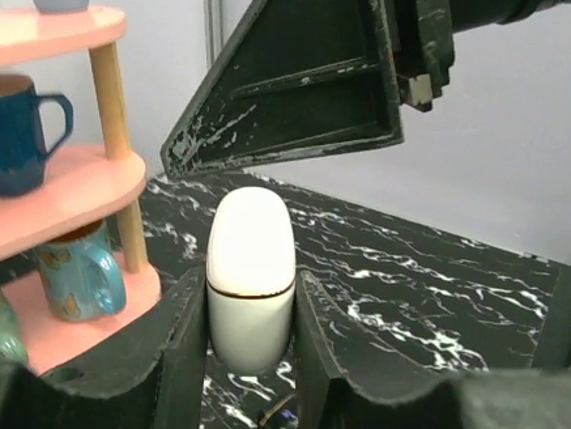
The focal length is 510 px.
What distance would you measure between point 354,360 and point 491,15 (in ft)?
0.480

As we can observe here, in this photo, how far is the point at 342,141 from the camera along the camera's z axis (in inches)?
6.63

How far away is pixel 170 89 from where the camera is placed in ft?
3.133

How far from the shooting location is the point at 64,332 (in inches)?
22.65

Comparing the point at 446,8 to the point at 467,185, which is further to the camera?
the point at 467,185

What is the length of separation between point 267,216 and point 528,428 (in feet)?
0.333

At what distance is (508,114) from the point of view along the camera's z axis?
2.553 feet

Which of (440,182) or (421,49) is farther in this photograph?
(440,182)

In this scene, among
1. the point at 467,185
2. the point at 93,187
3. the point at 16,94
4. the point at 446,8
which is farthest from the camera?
the point at 467,185

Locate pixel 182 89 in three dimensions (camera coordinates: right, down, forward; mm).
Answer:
(-202, -244, 985)

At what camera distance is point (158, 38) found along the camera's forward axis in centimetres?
89.3

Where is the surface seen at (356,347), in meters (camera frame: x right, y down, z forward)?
(0.012, 0.023, 0.089)

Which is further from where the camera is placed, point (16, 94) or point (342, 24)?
point (16, 94)

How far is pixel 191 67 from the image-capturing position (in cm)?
98.5

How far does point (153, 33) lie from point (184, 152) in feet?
2.583

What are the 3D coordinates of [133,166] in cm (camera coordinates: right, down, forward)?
(-17.6, -5.5, 58.2)

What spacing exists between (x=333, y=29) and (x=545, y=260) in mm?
730

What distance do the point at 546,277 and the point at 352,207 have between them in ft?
1.041

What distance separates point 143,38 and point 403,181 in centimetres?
51.7

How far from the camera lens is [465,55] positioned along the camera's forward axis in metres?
0.773

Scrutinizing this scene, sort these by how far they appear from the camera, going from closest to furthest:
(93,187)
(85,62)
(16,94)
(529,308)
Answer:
1. (16,94)
2. (93,187)
3. (529,308)
4. (85,62)

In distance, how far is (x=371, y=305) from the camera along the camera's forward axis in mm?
678

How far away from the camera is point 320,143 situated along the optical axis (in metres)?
0.171
